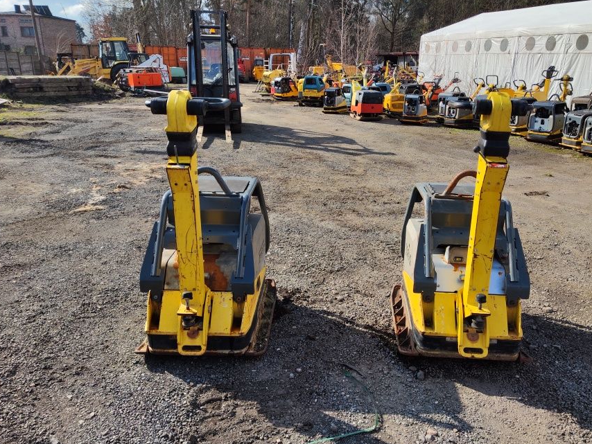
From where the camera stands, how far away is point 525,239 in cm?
567

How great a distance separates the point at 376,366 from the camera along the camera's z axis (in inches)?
126

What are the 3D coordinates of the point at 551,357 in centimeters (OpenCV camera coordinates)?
(183, 97, 330)

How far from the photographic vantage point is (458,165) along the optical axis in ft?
32.4

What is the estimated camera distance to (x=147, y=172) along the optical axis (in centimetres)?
859

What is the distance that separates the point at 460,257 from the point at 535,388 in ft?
3.13

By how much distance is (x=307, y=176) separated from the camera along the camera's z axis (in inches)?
342

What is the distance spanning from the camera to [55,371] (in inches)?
124

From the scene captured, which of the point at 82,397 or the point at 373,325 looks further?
the point at 373,325

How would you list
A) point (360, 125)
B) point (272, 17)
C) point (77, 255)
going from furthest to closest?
point (272, 17) > point (360, 125) > point (77, 255)

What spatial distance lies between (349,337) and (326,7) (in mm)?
36032

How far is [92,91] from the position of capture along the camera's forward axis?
2121 centimetres

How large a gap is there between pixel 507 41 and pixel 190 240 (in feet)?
69.8

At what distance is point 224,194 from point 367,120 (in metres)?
13.6

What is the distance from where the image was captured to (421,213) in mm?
6797

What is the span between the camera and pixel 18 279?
4516mm

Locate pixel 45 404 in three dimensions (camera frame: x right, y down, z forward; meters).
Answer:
(-1.49, 1.08, 2.84)

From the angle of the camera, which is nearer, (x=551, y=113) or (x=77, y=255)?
(x=77, y=255)

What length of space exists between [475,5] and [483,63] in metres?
22.0

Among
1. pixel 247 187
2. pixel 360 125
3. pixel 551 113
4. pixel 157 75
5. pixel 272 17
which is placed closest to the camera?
pixel 247 187

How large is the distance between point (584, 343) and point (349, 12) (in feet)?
117

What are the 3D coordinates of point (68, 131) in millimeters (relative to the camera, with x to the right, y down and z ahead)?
(-5978, -2375, 12640)
